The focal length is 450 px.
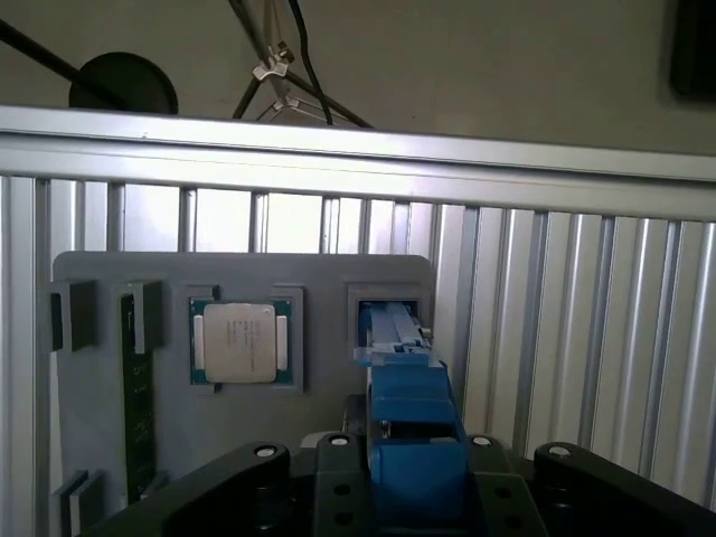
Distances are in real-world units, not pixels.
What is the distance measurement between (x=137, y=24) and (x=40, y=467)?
3.457ft

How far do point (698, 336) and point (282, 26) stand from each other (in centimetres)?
103.9

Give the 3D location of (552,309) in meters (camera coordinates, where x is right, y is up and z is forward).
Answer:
(0.111, -0.020, 0.253)

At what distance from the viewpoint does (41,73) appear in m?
0.98

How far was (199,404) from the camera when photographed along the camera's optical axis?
24.2 centimetres

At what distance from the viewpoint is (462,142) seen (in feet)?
0.81

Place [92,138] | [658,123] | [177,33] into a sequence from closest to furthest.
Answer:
[92,138]
[177,33]
[658,123]

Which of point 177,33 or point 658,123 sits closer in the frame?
point 177,33

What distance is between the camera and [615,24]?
3.456 ft

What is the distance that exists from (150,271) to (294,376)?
9.5cm

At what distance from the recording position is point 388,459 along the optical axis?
100 millimetres

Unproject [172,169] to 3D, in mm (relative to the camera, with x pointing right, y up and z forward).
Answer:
(-101, 57, 240)

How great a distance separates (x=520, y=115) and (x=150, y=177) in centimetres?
100.4

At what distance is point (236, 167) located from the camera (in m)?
0.24

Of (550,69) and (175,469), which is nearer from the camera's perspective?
(175,469)

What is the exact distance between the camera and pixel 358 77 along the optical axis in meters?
1.02

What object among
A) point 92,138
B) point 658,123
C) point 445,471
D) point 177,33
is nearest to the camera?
point 445,471

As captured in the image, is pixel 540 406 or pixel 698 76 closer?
pixel 540 406

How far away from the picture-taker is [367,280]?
0.24 metres

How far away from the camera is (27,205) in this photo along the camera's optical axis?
23.7 cm

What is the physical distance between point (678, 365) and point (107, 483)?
1.086 feet

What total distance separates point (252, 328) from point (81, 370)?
0.10 m

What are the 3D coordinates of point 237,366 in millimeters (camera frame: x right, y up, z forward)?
(-62, -47, 229)
